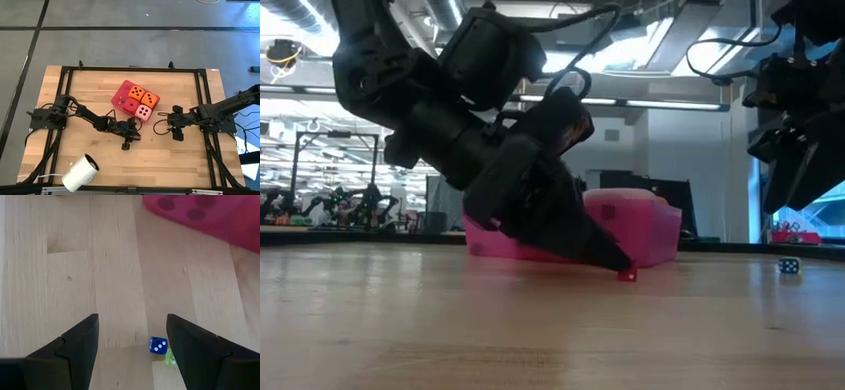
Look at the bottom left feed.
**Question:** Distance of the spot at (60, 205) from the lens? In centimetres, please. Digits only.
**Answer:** 18.9

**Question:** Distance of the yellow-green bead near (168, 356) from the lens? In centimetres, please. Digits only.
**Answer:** 15.8

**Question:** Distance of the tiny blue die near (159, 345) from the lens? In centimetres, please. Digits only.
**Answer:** 15.3

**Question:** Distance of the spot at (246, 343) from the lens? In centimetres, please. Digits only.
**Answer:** 16.9

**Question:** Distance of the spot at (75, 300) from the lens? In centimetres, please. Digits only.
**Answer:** 17.0

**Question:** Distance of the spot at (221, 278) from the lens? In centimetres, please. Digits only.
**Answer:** 18.1

